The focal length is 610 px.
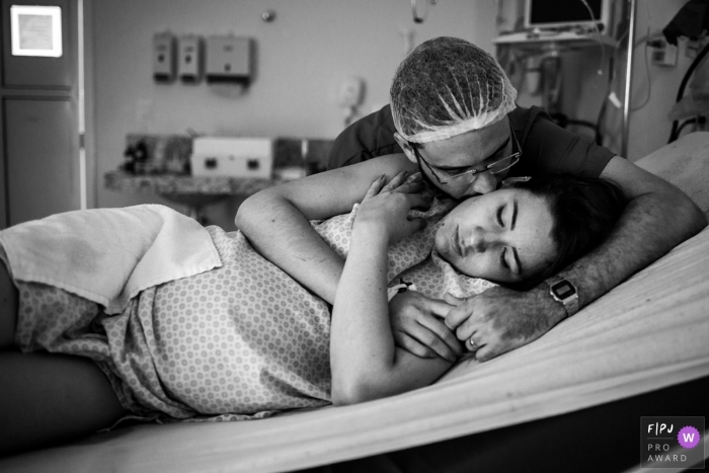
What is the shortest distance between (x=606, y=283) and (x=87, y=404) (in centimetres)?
100

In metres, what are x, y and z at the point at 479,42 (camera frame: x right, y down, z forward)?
(0.83, -1.30, 4.07)

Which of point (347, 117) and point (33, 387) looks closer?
point (33, 387)

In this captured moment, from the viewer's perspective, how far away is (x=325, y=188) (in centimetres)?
139

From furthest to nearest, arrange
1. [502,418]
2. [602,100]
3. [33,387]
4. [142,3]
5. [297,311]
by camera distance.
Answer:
[142,3]
[602,100]
[297,311]
[33,387]
[502,418]

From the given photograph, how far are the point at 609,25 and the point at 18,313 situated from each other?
3086mm

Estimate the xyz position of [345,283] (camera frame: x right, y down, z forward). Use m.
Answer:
(-0.02, 0.08, 1.11)

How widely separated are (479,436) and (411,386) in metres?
0.20

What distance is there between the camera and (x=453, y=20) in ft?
13.4

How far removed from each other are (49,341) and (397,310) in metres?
0.63

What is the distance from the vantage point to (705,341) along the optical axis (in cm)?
84

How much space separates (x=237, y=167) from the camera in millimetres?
3639

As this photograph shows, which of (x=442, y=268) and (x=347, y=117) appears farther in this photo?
(x=347, y=117)

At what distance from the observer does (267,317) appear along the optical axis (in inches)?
45.4

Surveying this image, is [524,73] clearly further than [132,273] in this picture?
Yes

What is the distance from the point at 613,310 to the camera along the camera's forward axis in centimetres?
101

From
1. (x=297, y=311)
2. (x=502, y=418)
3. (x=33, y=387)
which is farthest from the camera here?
(x=297, y=311)

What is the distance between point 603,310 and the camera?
105 centimetres

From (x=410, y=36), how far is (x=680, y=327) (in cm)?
351

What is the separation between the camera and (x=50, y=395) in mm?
1030

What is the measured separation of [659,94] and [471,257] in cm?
240

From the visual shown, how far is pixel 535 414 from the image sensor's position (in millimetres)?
830

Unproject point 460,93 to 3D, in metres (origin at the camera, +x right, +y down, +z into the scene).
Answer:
(0.23, -0.31, 1.33)
